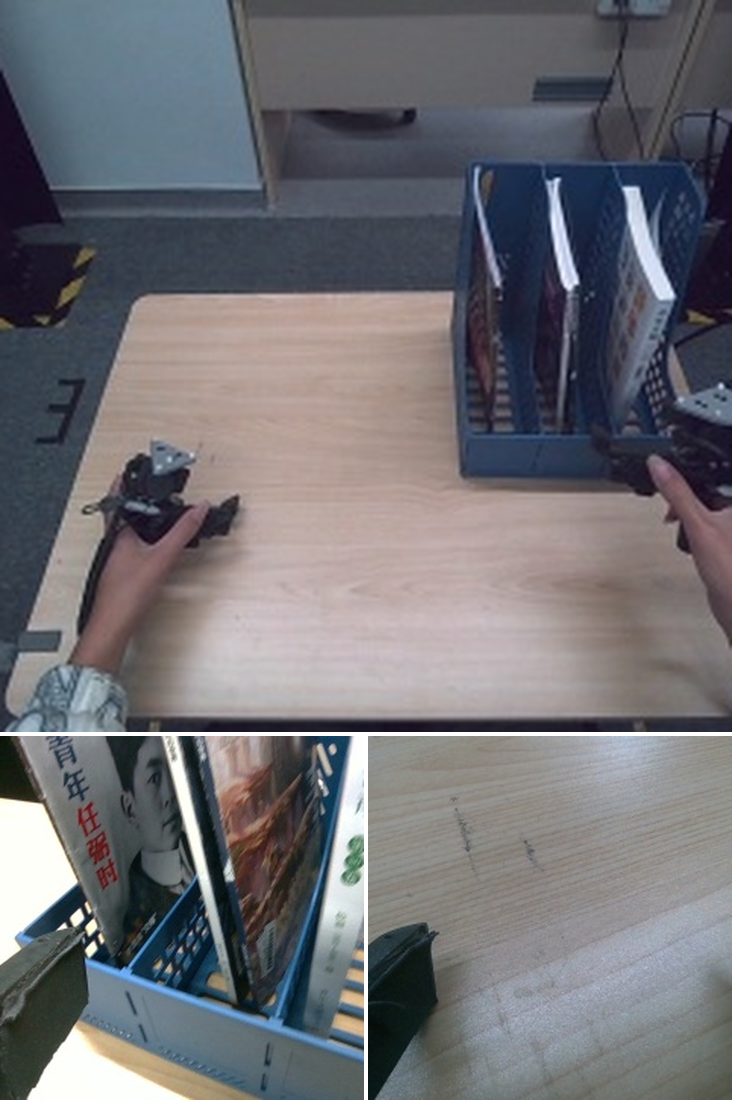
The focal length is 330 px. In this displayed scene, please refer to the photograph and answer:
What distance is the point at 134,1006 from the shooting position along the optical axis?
0.650 ft

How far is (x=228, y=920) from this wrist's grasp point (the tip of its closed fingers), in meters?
0.097

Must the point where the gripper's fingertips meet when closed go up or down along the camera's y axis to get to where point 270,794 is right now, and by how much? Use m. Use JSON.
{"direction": "up", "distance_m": 0.083}

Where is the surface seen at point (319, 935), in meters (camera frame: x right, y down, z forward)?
(0.065, 0.008, 0.150)

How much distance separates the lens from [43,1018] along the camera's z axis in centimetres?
7.2

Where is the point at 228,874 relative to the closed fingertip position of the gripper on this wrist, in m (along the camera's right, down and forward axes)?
(0.008, -0.030, 0.068)

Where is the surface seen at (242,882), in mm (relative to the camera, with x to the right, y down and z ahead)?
(34, -20, 186)

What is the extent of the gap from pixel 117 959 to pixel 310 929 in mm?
142

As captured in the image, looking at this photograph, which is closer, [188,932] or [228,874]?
[228,874]

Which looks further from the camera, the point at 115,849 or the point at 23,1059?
the point at 115,849

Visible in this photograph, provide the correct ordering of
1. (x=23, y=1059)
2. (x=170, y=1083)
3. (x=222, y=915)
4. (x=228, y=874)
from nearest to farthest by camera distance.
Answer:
1. (x=23, y=1059)
2. (x=228, y=874)
3. (x=222, y=915)
4. (x=170, y=1083)

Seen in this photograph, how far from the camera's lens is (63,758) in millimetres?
182

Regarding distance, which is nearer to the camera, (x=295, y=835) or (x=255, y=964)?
(x=255, y=964)

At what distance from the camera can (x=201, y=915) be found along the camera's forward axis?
26.4 centimetres

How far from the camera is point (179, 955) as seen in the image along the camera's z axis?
27.9 centimetres

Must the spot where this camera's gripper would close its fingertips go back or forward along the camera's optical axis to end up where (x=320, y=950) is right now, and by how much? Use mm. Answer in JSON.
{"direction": "forward", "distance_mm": 44}

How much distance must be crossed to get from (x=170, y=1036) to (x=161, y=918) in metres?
0.126

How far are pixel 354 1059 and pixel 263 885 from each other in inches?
4.44

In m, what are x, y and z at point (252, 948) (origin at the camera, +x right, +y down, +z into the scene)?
(0.047, 0.020, 0.214)

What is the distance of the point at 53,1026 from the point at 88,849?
0.152 metres

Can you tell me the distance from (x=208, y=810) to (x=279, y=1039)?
0.379 feet

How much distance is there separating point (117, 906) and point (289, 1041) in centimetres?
15.1

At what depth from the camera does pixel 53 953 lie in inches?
3.10

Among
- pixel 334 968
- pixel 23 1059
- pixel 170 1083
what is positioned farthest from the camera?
pixel 170 1083

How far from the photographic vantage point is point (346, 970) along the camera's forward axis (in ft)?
0.513

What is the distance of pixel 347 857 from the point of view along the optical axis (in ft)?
0.392

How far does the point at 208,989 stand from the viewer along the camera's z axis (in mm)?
268
